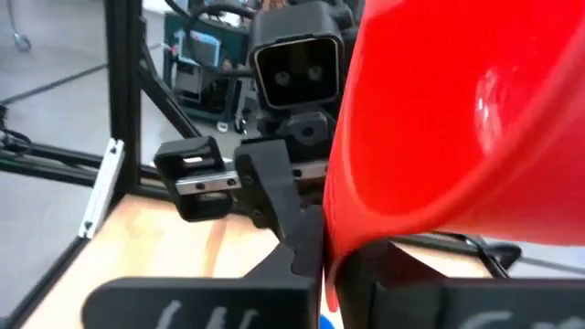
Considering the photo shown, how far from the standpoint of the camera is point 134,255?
42.0cm

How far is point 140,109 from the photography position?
0.459 meters

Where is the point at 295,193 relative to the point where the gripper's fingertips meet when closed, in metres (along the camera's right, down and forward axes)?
(-0.010, -0.005, 0.041)

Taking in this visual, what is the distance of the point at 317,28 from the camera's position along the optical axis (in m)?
0.153

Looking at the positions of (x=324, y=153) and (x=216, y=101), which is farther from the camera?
(x=216, y=101)

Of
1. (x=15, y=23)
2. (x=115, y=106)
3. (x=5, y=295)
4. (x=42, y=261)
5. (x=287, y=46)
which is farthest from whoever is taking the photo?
(x=15, y=23)

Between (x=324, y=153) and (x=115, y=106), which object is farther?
(x=115, y=106)

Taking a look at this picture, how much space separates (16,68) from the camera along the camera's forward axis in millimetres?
2659

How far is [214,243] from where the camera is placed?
47.7cm

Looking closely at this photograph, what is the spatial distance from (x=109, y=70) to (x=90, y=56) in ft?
12.322

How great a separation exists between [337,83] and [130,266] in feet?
1.279

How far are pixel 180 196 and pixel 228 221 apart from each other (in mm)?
350

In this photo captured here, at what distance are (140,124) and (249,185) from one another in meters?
0.391

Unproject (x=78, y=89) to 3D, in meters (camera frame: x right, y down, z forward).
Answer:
(-1.998, -0.718, 2.706)

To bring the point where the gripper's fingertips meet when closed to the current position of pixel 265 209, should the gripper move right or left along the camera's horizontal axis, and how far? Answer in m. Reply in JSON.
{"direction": "left", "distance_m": 0.026}

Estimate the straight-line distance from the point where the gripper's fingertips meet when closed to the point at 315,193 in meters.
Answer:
0.079

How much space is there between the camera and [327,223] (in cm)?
8.9

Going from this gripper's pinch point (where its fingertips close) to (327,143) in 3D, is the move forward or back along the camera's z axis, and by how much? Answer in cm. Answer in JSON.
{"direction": "forward", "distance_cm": 6.7}

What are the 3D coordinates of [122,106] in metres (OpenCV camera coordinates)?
(-0.258, -0.091, 0.442)

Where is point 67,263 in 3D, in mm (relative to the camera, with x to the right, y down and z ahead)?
(-298, 128, 385)

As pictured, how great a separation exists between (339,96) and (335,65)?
2.1 centimetres

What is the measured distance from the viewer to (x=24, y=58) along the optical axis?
285.7cm

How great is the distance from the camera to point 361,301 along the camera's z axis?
6.6 centimetres

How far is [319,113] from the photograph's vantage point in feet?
0.594

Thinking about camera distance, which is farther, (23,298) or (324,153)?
(23,298)

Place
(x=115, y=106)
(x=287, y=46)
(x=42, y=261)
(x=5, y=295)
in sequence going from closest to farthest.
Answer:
(x=287, y=46) → (x=5, y=295) → (x=42, y=261) → (x=115, y=106)

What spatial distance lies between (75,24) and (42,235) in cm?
500.0
